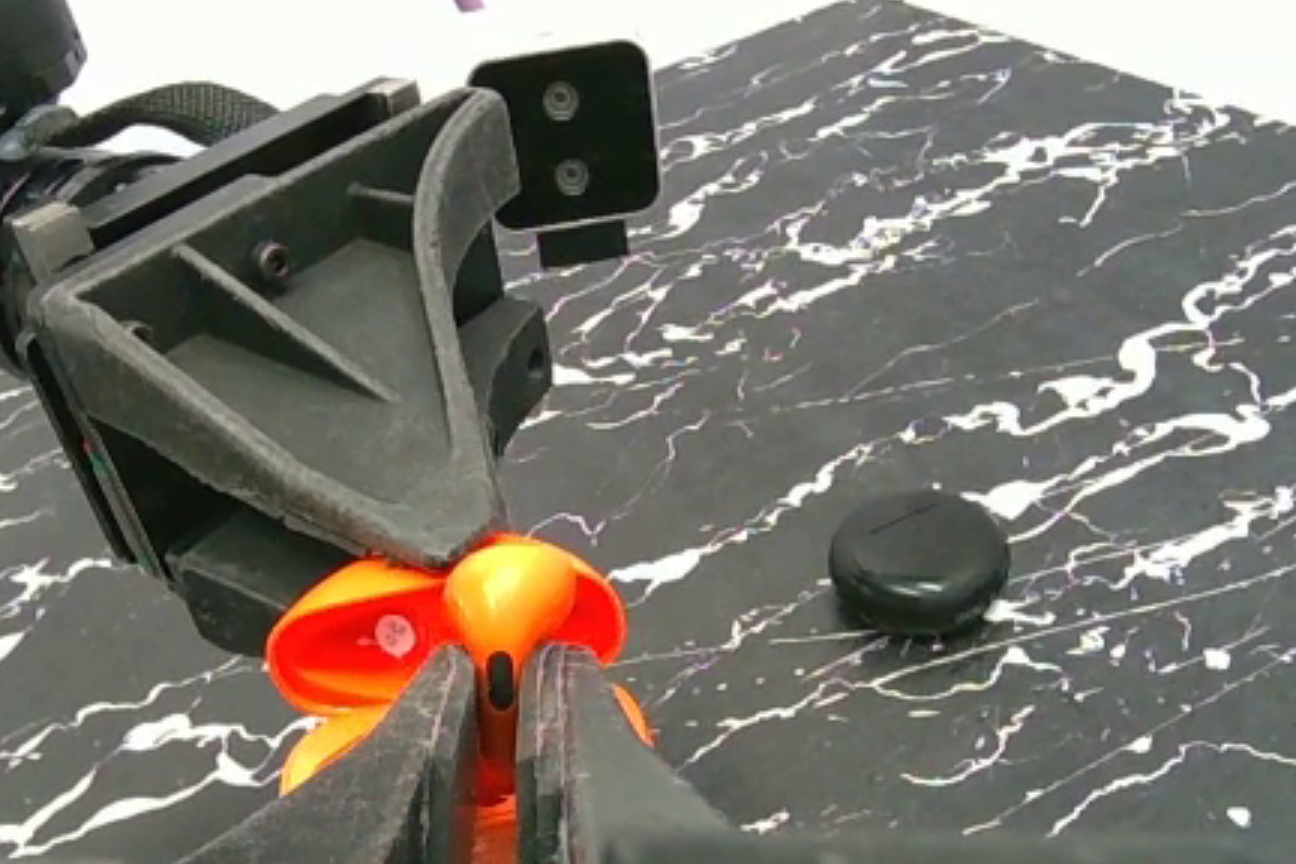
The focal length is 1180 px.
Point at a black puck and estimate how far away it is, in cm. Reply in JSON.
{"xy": [919, 559], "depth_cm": 32.3}
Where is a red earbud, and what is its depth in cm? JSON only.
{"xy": [526, 592], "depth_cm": 14.5}
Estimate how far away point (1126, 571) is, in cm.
33.2
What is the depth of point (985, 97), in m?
0.584
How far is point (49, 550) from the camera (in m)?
0.446
